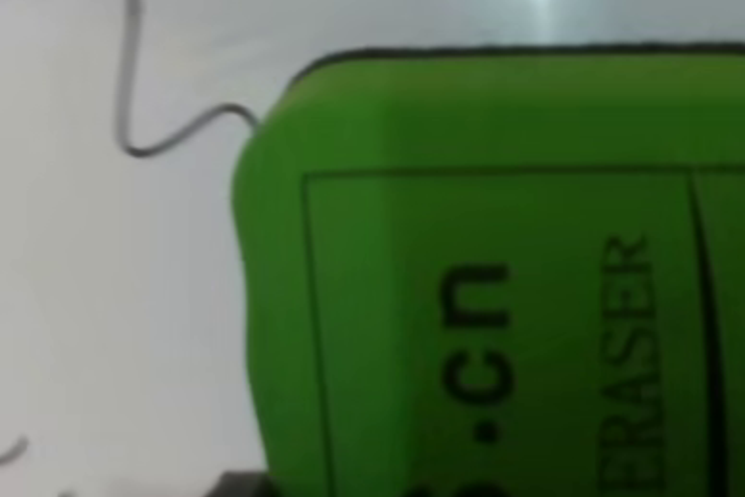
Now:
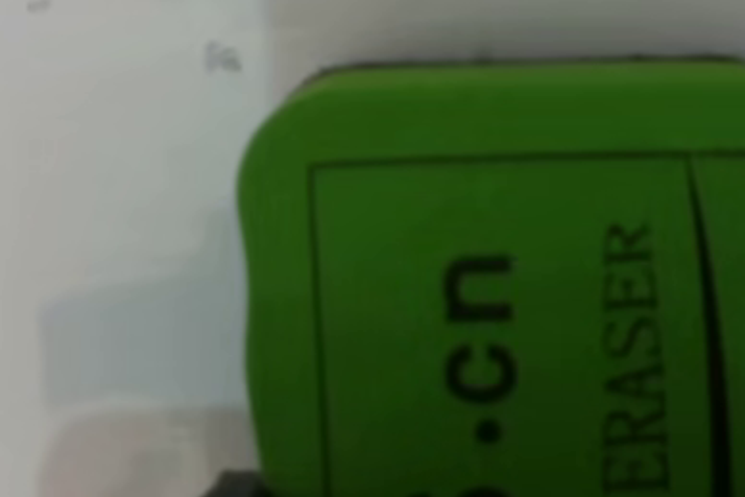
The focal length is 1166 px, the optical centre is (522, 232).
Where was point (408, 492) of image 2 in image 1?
moved
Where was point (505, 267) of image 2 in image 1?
moved
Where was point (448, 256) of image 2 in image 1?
moved
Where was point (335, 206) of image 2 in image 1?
moved
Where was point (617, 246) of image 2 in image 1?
moved
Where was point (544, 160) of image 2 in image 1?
moved
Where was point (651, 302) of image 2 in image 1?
moved
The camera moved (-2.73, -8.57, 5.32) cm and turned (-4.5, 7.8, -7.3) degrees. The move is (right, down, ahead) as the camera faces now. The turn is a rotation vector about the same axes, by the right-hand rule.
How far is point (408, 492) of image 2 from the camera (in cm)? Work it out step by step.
In image 1: it moved, so can't triangulate
Depth ≈ 10.8 cm
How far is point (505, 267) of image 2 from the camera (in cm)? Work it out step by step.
In image 1: it moved, so can't triangulate
Depth ≈ 10.4 cm
